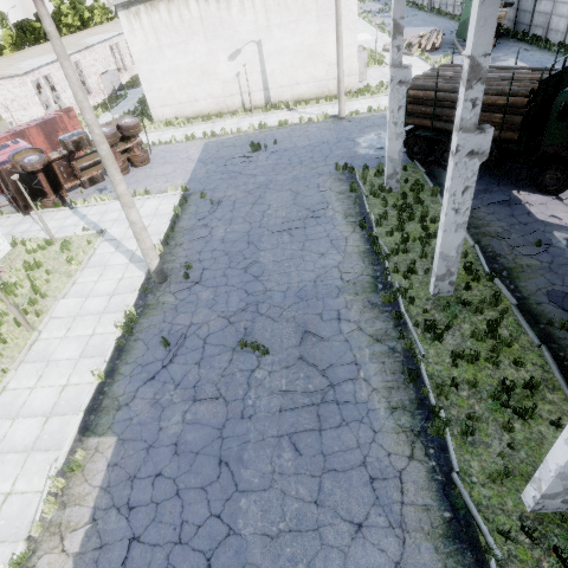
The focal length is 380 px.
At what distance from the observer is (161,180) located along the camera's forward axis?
21.8 metres

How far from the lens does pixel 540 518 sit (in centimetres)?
692

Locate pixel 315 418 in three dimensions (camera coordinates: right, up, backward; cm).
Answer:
(74, -322, -902)

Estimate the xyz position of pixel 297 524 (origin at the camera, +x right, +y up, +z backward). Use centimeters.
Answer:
(26, -472, -731)

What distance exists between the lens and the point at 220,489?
8005 mm

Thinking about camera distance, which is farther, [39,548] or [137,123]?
[137,123]

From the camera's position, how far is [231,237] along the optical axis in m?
15.9

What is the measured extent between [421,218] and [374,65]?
2812cm

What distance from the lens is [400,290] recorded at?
11.7 metres

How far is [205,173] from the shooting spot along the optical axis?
21.7 meters

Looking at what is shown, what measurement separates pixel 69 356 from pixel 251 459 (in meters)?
7.07

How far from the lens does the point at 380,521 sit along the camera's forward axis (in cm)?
719

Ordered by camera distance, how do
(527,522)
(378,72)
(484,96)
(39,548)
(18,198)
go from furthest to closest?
(378,72) > (18,198) > (484,96) > (39,548) > (527,522)

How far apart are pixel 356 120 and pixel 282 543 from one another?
24.2 m

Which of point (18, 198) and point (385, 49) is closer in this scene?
point (18, 198)

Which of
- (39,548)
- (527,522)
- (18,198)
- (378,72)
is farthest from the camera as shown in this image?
(378,72)

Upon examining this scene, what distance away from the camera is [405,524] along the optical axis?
7.10 m

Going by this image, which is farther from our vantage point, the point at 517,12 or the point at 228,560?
the point at 517,12

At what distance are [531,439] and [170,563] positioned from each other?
7.70 meters

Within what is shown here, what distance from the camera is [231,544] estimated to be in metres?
7.18

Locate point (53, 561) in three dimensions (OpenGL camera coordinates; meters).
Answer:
(-4.59, -5.53, -7.29)

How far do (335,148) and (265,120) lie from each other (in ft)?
28.0

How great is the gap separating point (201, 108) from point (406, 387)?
28.4 m
